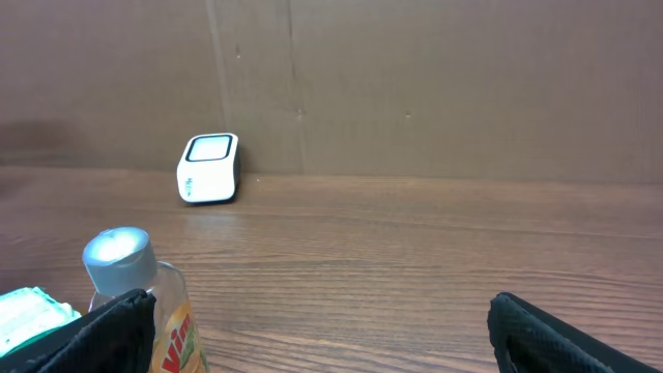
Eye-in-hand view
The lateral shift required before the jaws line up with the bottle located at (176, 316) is 9.0 centimetres to the left.
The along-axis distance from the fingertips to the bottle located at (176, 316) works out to 7.4 centimetres.
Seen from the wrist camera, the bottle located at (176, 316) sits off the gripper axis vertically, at 8.1 centimetres down.
